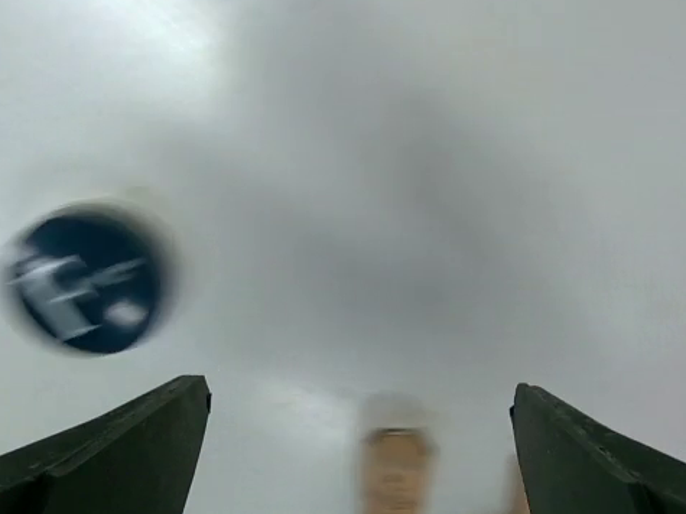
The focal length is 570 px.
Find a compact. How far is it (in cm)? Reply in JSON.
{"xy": [88, 277], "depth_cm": 23.3}
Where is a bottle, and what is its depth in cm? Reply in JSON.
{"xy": [394, 484], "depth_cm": 30.1}
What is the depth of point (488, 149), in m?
0.266
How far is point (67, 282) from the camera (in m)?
0.232
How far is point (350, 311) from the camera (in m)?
0.288
